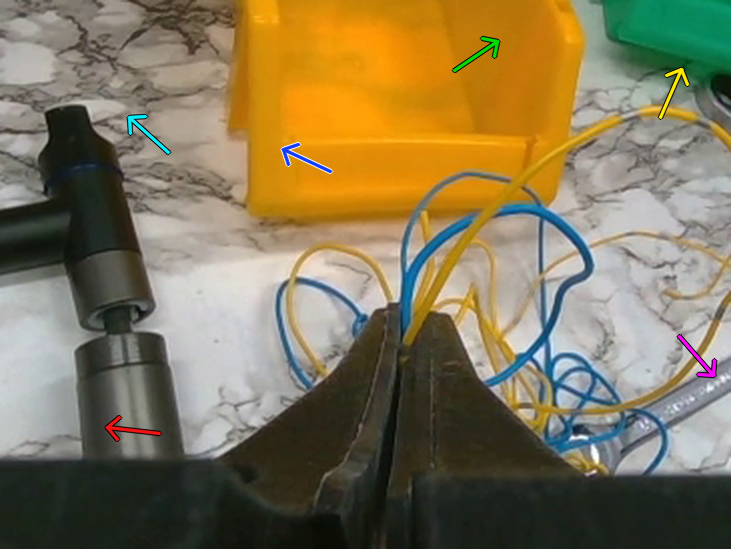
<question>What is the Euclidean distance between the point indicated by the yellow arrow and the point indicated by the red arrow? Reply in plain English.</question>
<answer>It comes to 13.2 inches.</answer>
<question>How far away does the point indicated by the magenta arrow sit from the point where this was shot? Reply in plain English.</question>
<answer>Roughly 12.5 inches.</answer>
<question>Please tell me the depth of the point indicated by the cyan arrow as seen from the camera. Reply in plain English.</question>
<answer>Estimated at 12.1 inches.</answer>
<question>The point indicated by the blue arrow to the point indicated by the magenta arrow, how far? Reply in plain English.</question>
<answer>Roughly 7.9 inches.</answer>
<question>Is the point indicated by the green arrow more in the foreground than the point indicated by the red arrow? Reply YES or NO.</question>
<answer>NO.</answer>
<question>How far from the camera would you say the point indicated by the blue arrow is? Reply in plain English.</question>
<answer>I'd estimate 10.4 inches.</answer>
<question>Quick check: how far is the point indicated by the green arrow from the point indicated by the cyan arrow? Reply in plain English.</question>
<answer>Straight line: 5.9 inches.</answer>
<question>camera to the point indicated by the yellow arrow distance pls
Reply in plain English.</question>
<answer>Estimated at 15.9 inches.</answer>
